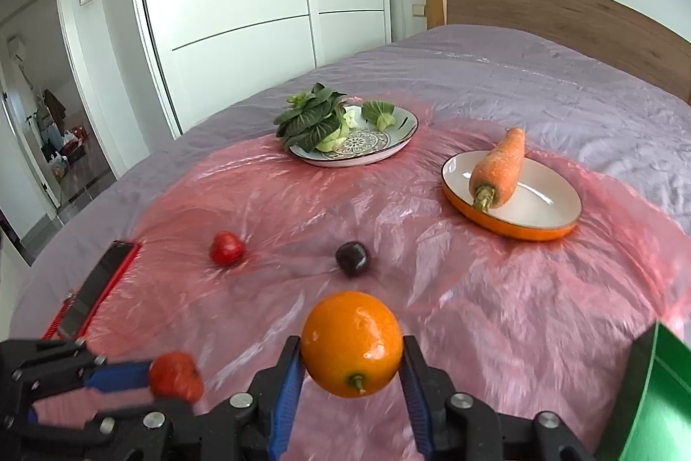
From the camera's view, does putting your hand on the right side of the red fruit at (227, 249) and pushing move the red fruit at (227, 249) toward the orange at (352, 338)?
1) no
2) yes
-> 1) no
Leaving out the nearer of the orange at (352, 338) and the carrot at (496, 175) to the camera, is the carrot the one left?
1) yes
2) no
-> 1) yes
If the image is revealed gradually from the bottom up, which of the orange at (352, 338) or the carrot appears first?
1) the carrot
2) the orange
-> 2) the orange
To line the carrot up horizontally with the red fruit at (227, 249) in the image, which way should it slide, right or left?
1) right
2) left
-> 2) left
Of the red fruit at (227, 249) and the orange at (352, 338), is the red fruit at (227, 249) the one that isn't nearer the camera?
1) yes
2) no
-> 1) yes
Swiping on a touchscreen showing this image from the orange at (352, 338) straight over to the carrot, would the swipe go left or right?
1) right
2) left
-> 1) right
